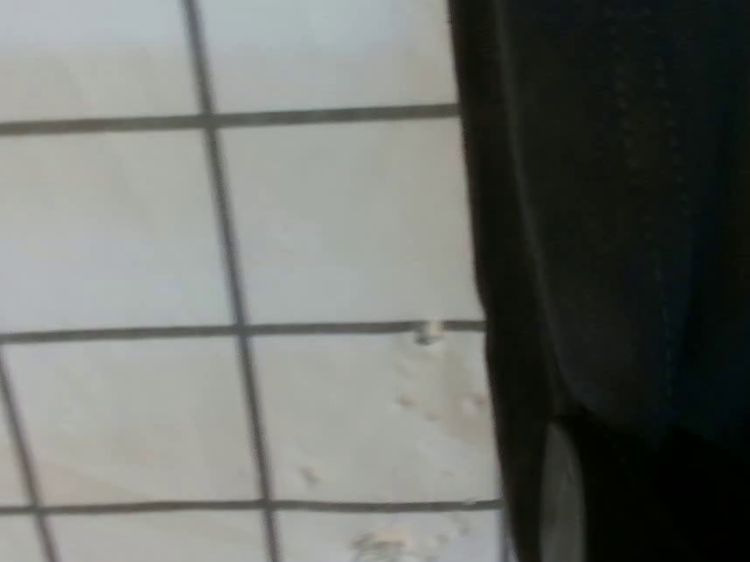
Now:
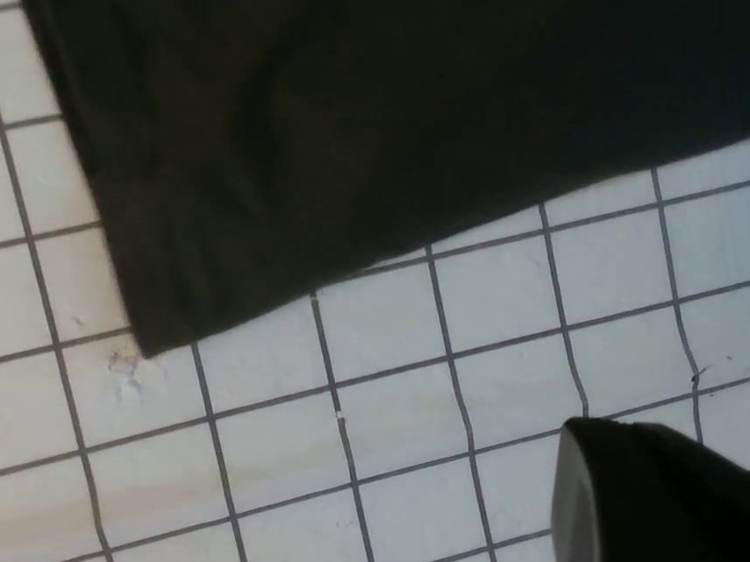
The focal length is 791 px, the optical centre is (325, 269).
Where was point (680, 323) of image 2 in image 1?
out of view
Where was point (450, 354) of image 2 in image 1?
out of view
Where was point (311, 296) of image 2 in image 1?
hidden
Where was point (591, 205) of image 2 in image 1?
out of view
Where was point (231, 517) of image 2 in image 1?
out of view
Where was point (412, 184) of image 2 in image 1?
out of view
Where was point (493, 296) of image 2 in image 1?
out of view
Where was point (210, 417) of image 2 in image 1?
out of view
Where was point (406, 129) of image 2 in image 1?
out of view
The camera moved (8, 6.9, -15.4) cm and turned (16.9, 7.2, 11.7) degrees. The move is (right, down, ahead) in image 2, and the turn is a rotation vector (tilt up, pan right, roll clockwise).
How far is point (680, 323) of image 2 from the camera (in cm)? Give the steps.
In image 1: out of view, so can't triangulate
Depth ≈ 32.3 cm
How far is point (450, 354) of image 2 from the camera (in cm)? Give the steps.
In image 1: out of view, so can't triangulate
Depth ≈ 31.0 cm
